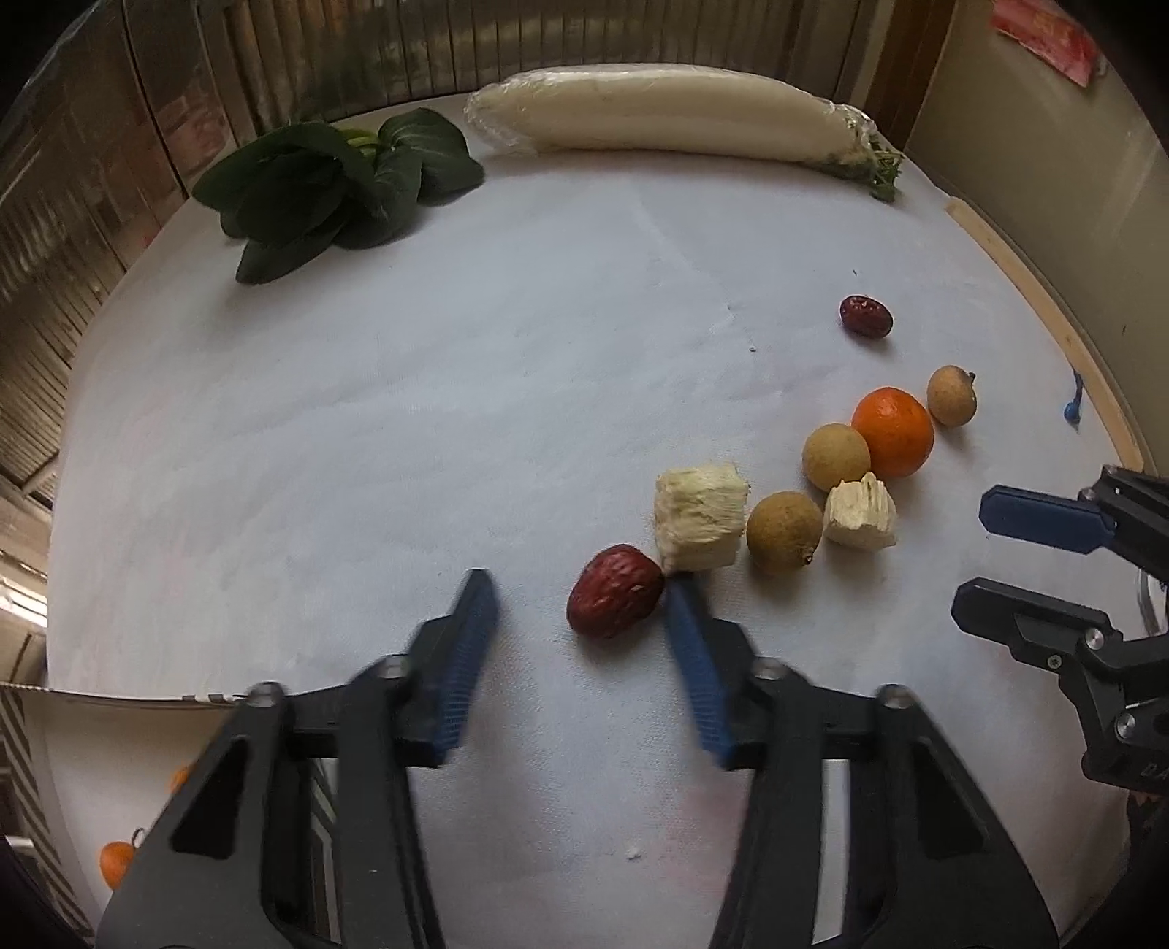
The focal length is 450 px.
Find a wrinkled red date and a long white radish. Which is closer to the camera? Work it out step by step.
Wrinkled red date: pixel (619, 588), depth ≈ 11.2 cm
Long white radish: pixel (703, 110), depth ≈ 20.8 cm
Depths: 11.2 < 20.8
Closer: wrinkled red date
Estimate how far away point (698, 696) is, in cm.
8.6
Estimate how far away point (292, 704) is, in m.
0.067
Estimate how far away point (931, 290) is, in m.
0.202
